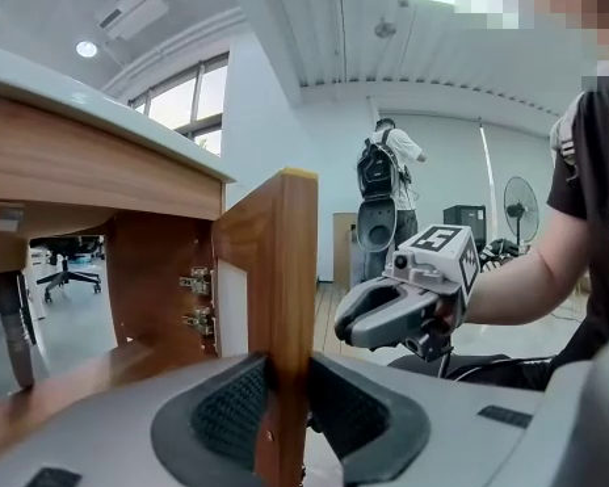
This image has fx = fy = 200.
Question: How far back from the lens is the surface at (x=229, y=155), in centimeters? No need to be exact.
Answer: Estimated at 288 centimeters.

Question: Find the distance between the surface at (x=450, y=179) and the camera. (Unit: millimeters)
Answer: 2523 millimeters.

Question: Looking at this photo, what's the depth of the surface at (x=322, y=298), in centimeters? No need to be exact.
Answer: Depth: 186 centimeters.

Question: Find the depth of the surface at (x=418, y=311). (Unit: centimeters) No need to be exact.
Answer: Depth: 18 centimeters.

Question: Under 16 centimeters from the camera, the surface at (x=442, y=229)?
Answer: no

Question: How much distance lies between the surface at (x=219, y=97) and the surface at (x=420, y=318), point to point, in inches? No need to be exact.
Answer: About 181 inches.

